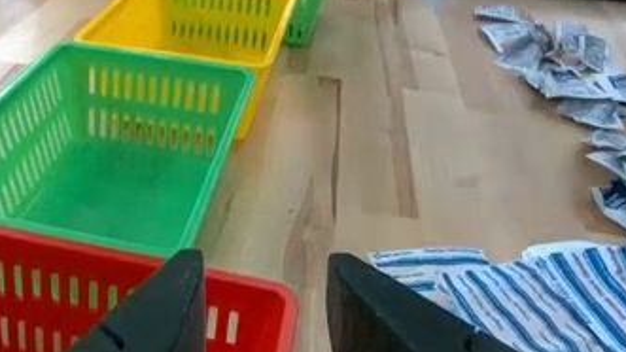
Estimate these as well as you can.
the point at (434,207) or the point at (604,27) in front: point at (434,207)
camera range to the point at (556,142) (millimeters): 434
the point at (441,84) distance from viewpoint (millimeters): 488
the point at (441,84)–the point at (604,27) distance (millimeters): 249
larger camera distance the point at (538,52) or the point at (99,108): point at (538,52)
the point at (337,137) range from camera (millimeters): 403
